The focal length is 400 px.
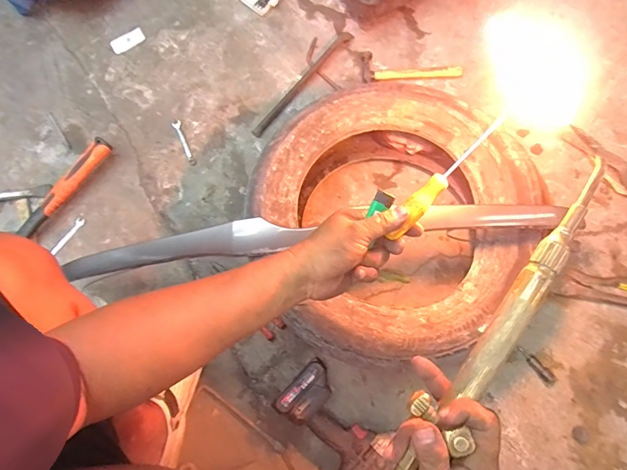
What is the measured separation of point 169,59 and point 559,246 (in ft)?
3.193

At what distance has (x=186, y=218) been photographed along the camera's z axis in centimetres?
88.2

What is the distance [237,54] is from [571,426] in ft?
3.550

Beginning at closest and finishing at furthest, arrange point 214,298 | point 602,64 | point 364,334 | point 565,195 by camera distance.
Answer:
point 214,298, point 364,334, point 565,195, point 602,64

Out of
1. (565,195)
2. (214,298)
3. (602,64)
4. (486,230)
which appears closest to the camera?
(214,298)

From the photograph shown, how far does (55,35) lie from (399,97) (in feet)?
2.981

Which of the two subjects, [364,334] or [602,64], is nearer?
[364,334]

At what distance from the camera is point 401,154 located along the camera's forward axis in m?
0.877

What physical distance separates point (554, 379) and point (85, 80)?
4.023 feet

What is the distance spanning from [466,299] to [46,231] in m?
0.853

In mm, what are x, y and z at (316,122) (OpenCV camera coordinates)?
(6, -211, 753)

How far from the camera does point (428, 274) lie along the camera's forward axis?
0.844m

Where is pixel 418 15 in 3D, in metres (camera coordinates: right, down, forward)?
(0.265, -0.555, 1.020)

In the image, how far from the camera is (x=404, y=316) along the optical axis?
2.170ft

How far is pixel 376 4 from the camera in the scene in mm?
939

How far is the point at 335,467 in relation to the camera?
0.743 metres

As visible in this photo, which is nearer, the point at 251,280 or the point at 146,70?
the point at 251,280

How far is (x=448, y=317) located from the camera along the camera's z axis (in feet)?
2.162

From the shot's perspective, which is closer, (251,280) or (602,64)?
(251,280)

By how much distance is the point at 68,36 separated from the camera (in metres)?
1.037

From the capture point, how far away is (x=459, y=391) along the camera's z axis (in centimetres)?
37.4

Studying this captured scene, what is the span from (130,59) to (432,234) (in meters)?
0.857

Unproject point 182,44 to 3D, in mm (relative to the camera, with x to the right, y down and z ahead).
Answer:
(-330, -480, 1020)
